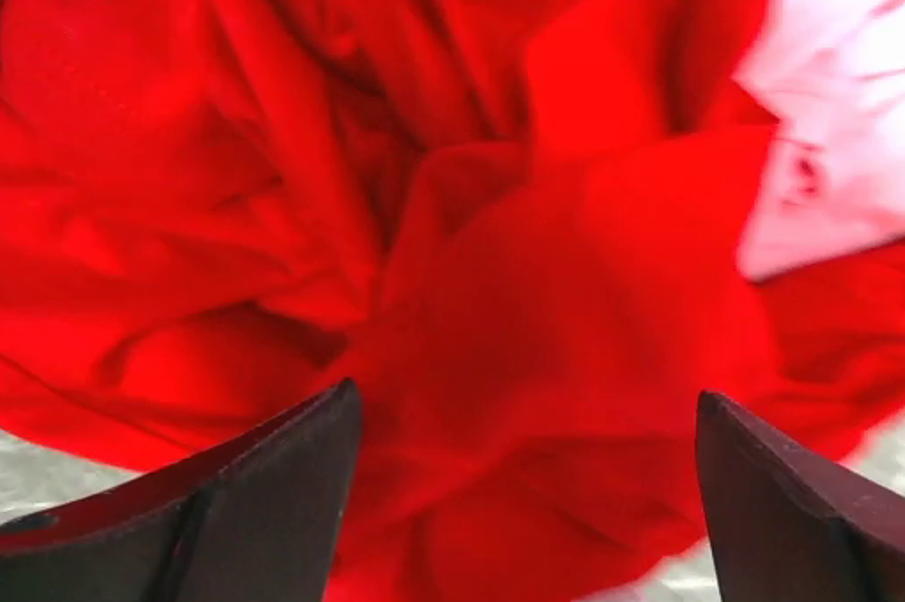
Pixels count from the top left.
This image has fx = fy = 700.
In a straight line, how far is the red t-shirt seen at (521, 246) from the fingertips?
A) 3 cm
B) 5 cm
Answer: B) 5 cm
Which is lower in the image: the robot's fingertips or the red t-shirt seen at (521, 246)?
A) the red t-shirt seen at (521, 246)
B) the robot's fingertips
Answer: B) the robot's fingertips
